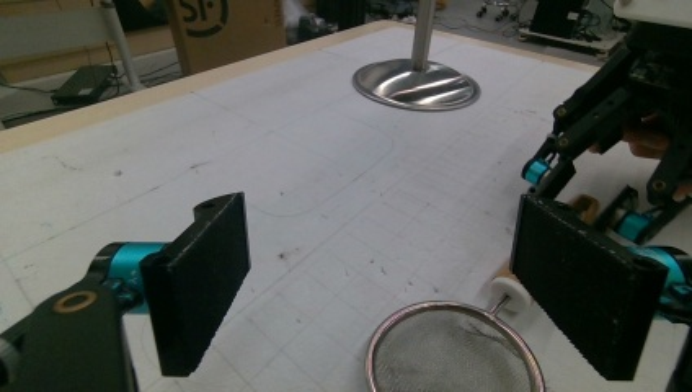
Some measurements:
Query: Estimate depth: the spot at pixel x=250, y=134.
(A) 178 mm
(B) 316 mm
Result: B
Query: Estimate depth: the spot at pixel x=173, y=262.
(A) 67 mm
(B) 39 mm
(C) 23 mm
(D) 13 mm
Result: A
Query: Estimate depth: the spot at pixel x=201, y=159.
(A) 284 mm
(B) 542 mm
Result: A
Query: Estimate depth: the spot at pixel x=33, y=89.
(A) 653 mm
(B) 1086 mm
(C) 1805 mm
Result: C
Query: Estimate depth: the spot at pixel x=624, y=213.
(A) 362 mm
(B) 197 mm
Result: B
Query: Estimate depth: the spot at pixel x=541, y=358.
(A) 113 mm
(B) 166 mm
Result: B
